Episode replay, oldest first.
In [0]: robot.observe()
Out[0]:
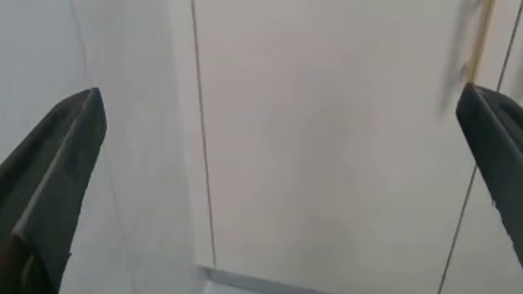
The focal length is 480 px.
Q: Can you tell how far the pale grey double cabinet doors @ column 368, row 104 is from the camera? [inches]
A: Close to 25.8 in.
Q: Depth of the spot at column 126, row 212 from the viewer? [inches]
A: 25.8 in or so.
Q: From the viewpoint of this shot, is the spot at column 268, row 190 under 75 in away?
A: Yes.
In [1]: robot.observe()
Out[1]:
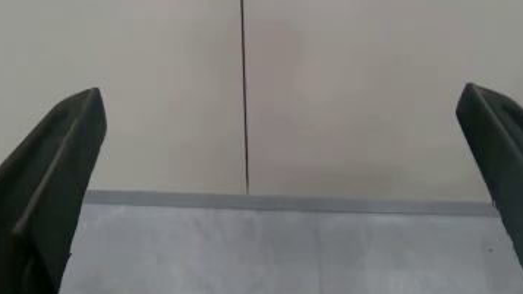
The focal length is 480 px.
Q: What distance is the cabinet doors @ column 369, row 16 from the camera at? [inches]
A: About 21.0 in from the camera.
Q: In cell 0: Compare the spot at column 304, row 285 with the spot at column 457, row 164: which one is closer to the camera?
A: That would be the spot at column 457, row 164.
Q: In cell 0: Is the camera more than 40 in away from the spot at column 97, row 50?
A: No.
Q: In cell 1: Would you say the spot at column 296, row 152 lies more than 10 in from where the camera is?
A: Yes.
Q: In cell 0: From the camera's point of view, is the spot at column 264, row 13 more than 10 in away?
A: Yes.
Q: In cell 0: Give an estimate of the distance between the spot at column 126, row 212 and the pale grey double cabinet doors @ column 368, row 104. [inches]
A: Close to 14.3 in.
